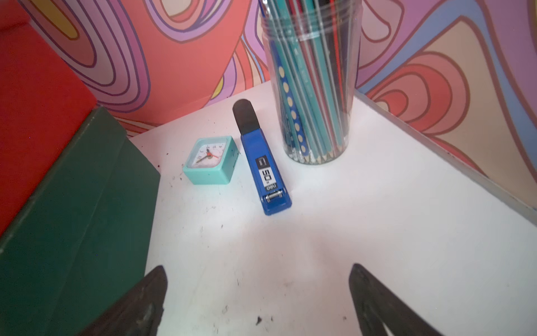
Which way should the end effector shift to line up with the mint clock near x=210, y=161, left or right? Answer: left
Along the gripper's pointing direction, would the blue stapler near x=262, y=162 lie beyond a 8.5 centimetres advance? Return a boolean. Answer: true
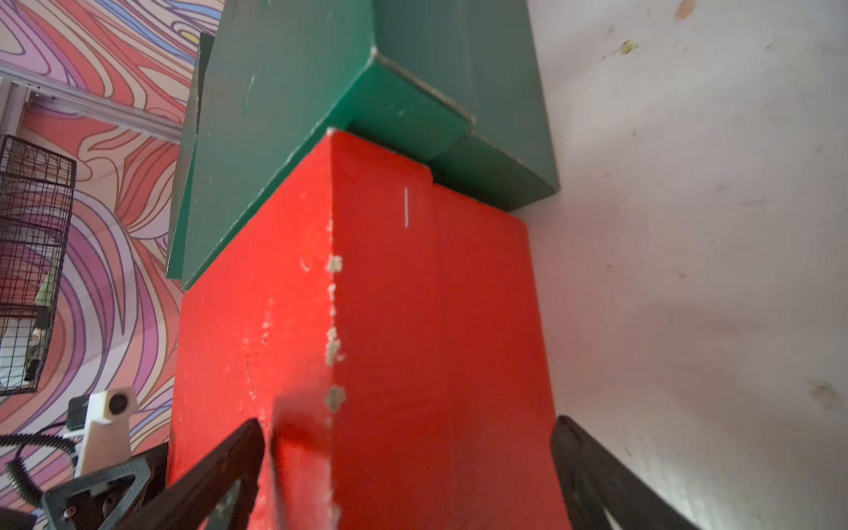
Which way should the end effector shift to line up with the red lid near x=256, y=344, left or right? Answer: left
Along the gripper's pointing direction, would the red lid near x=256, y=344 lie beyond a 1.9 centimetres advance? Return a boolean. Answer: true
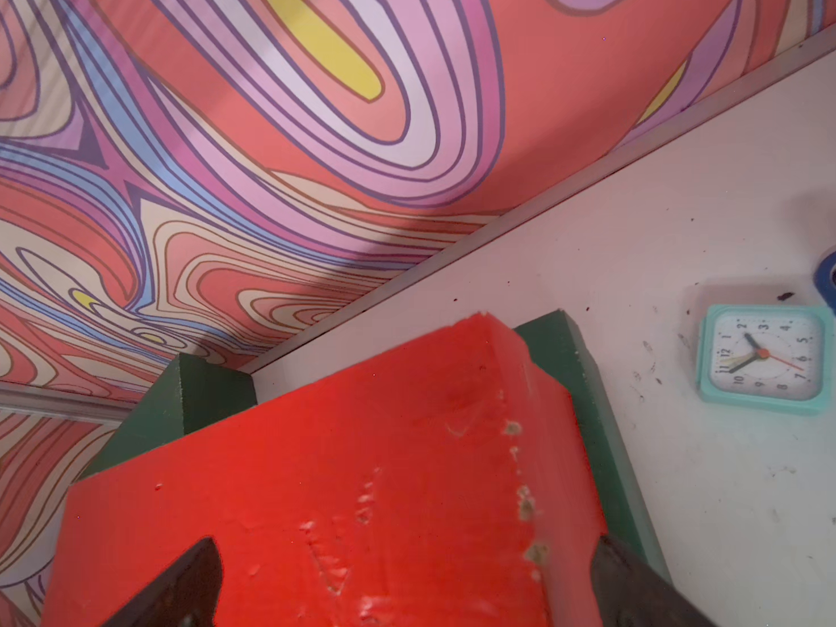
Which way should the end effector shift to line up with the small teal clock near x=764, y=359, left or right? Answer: right
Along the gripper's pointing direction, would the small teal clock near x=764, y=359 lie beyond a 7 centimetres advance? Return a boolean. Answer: true
